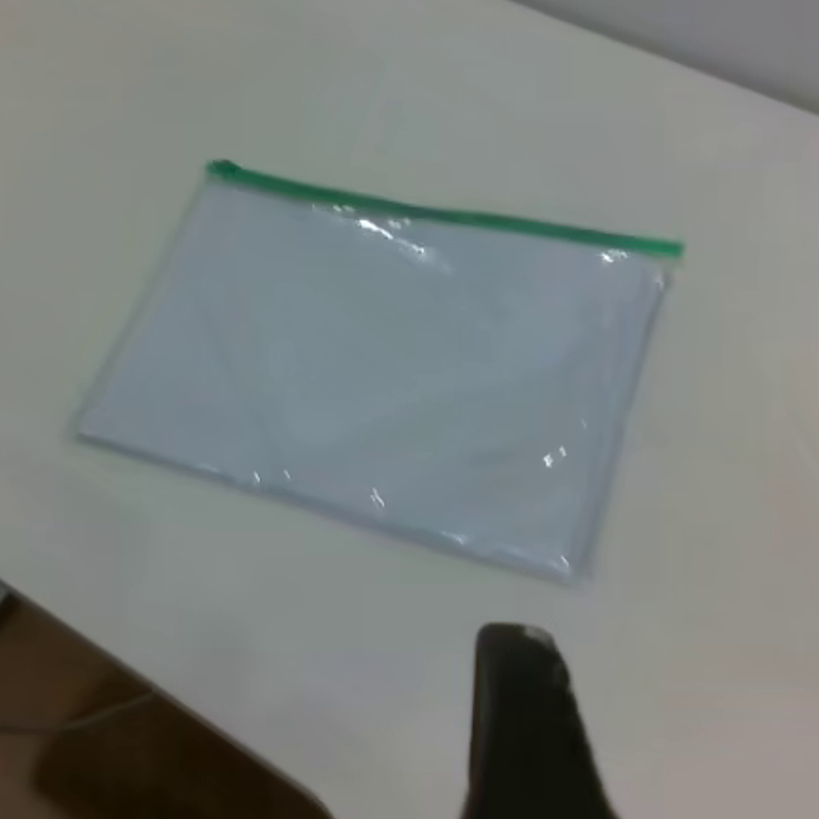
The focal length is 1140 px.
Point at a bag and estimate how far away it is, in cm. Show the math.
Location: (381, 369)
Edges: (155, 276), (626, 415)
Apparent size = √((626 - 155)² + (415 - 276)²) = 491 px
Actual size ≈ 30.6 cm
Distance from the camera = focal length · actual size / apparent size = 1140 · 30.6 / 491 = 71.0 cm
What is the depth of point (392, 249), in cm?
73.8
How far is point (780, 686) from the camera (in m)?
0.574
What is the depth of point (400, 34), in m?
0.843
